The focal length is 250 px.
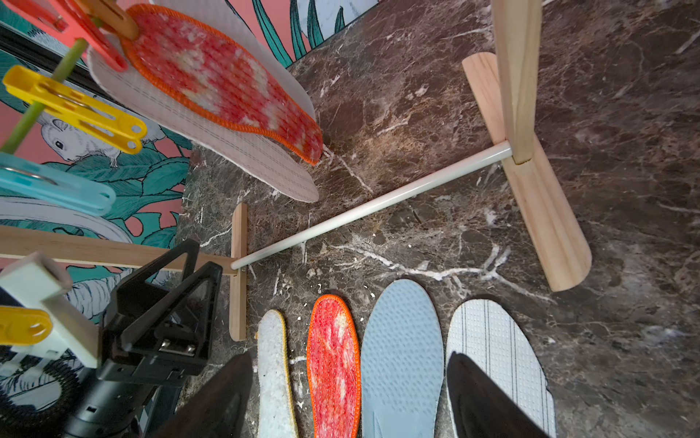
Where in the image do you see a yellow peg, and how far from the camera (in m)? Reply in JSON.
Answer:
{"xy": [76, 106], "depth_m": 0.136}

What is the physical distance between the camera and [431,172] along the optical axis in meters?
0.27

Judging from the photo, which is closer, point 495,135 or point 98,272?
point 495,135

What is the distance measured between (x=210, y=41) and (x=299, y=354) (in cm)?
32.7

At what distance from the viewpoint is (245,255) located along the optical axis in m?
0.43

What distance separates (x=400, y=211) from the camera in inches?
11.01

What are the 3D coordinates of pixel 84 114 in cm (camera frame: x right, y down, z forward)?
(-14.8, -5.8, 13.8)

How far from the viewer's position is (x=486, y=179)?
235 mm

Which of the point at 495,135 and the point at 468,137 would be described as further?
the point at 468,137

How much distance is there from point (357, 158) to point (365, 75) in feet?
0.40

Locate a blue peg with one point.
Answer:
[57,186]

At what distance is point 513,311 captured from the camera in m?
0.20

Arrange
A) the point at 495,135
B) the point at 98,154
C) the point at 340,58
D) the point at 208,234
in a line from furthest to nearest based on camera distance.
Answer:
the point at 98,154, the point at 208,234, the point at 340,58, the point at 495,135

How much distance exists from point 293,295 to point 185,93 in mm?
254

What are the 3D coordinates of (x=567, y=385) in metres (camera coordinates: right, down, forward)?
(0.158, 0.107, 0.175)

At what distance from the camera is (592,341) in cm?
17.3

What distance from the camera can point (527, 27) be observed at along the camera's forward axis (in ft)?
0.35

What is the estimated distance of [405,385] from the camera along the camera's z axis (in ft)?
0.76

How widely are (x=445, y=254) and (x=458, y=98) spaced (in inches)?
6.31
